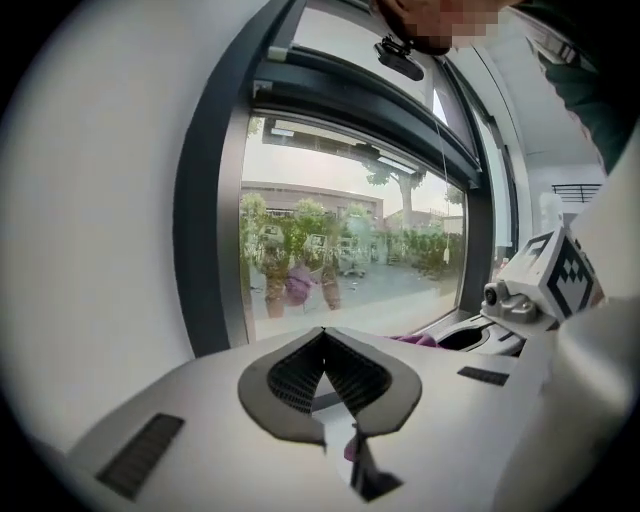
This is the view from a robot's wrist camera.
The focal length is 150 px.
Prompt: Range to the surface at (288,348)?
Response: The camera is 73 millimeters from the surface at (288,348).

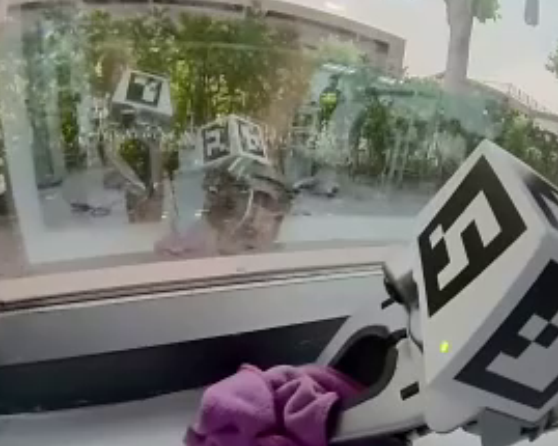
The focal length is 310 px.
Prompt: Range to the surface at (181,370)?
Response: The camera is 206 millimeters from the surface at (181,370).

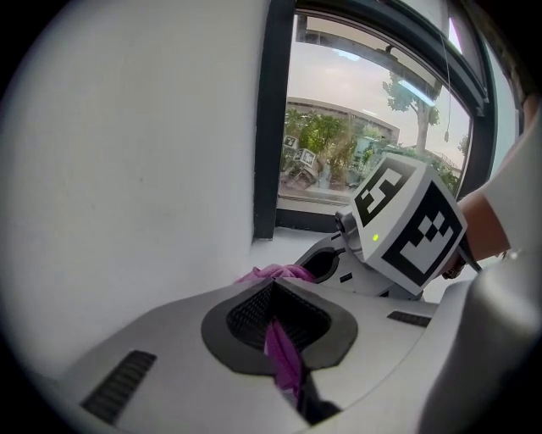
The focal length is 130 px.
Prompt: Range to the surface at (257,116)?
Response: The camera is 164 millimeters from the surface at (257,116).

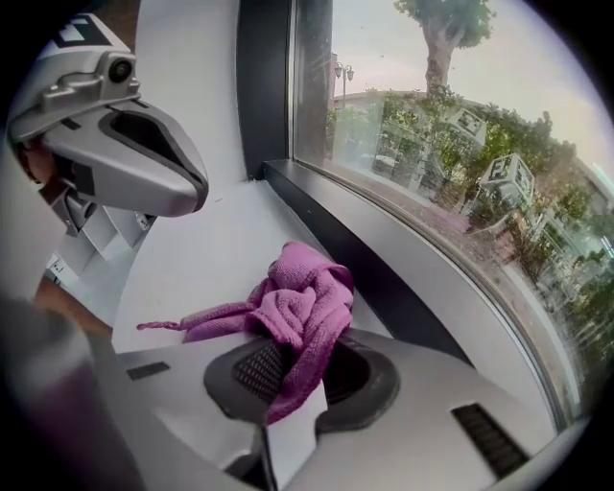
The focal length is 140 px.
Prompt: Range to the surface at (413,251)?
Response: The camera is 105 millimeters from the surface at (413,251).

